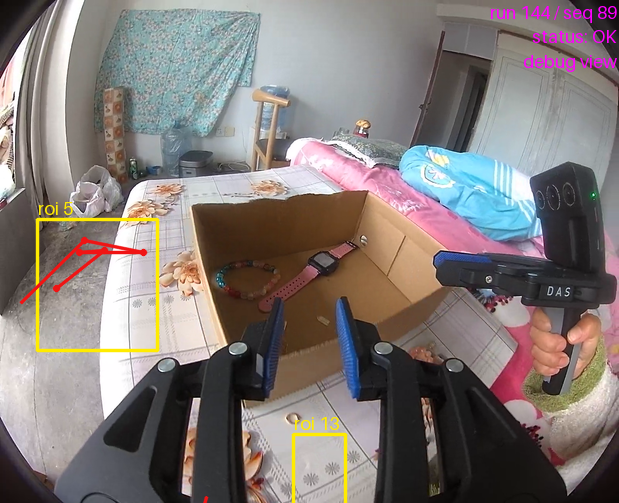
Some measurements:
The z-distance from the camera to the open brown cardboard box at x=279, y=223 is 35.6 cm.
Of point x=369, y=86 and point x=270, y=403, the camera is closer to point x=270, y=403.
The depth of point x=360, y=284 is 38.1 cm.
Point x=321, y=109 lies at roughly 205.8 cm from the camera.
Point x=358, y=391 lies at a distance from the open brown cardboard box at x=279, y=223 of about 30.8 cm.
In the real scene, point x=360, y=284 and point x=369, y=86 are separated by 249.8 cm, point to point.
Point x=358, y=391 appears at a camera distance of 6.7 cm.
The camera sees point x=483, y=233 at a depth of 62.2 cm.
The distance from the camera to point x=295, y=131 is 209.7 cm.
